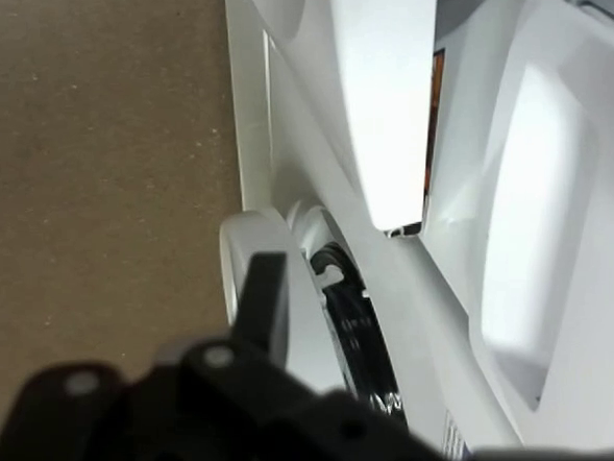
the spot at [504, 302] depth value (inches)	10
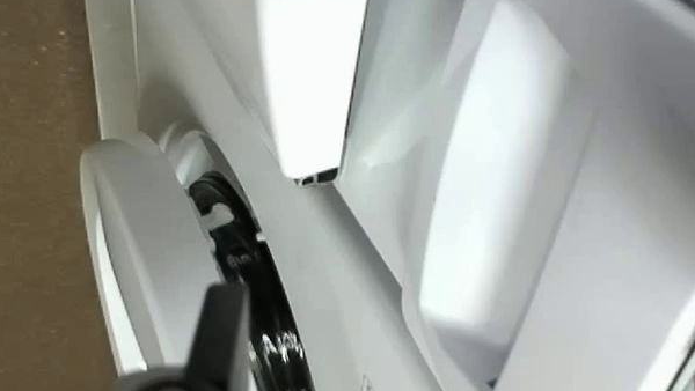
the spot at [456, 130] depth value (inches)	9
